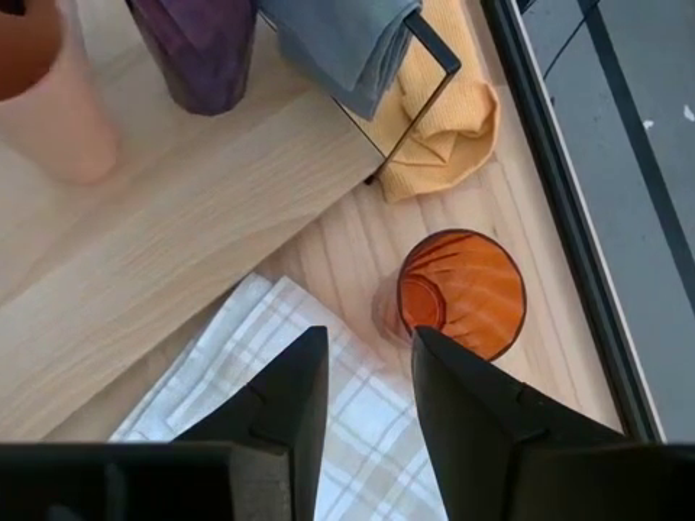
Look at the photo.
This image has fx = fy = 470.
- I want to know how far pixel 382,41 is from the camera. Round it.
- about 27cm
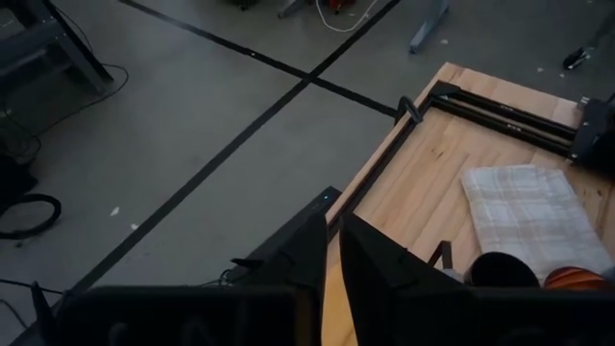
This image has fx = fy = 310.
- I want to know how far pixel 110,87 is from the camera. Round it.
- about 241cm
